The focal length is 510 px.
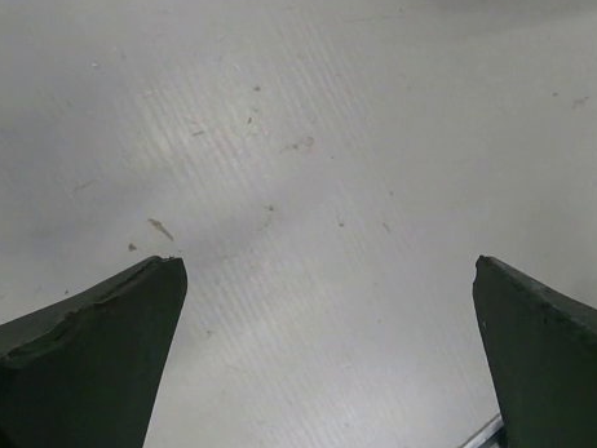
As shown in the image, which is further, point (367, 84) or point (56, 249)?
point (367, 84)

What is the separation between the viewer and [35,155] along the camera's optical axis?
228mm

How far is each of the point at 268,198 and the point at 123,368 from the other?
16.2 centimetres

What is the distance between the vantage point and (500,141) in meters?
0.317

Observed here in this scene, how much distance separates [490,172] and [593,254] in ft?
0.392

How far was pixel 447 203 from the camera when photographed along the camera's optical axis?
0.310 m

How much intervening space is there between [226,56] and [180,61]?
23 millimetres

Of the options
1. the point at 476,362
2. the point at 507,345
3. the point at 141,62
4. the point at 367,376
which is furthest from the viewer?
the point at 476,362

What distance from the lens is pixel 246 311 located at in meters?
0.275

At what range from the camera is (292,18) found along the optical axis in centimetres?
25.8

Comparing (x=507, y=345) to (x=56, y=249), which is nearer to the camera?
(x=507, y=345)

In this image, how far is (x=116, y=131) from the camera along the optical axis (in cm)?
23.9

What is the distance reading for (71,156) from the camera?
234 millimetres

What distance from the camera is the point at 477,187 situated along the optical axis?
0.316 m

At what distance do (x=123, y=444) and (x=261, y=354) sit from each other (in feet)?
0.554

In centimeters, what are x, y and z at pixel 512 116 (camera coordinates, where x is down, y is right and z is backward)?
(-6.9, 13.8, -31.7)

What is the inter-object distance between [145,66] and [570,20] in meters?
0.275

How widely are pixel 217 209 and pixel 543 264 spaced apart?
0.758 feet

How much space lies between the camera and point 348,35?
270mm

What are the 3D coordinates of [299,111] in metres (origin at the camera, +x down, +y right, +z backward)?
(-0.060, 0.001, -0.267)

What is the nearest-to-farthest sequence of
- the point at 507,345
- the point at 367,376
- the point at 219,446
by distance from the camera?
the point at 507,345
the point at 219,446
the point at 367,376

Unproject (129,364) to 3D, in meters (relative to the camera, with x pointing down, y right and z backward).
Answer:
(0.032, -0.038, -0.118)

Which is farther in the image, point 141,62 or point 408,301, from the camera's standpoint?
point 408,301
